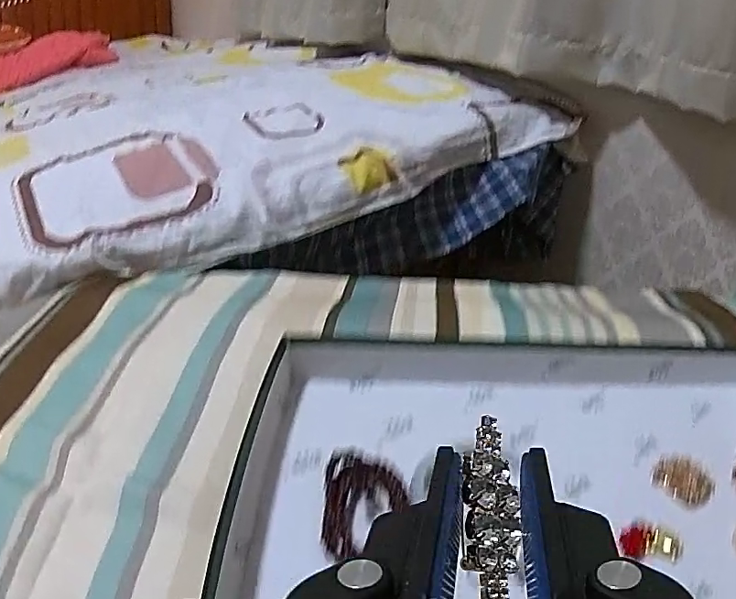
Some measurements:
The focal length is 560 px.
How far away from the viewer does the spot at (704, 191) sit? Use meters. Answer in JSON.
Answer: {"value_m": 0.827}
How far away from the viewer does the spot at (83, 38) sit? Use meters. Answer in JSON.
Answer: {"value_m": 1.771}
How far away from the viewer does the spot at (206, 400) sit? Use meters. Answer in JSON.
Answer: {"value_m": 0.354}
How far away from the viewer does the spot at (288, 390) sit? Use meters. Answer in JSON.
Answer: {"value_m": 0.353}
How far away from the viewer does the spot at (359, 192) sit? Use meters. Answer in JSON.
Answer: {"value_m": 0.747}
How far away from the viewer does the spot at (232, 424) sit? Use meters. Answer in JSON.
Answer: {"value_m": 0.334}
